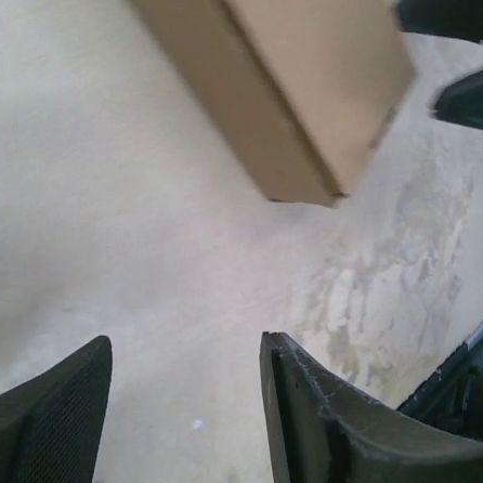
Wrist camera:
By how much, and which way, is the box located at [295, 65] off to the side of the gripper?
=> 0.039 meters right
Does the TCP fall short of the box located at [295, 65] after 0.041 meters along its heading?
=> yes
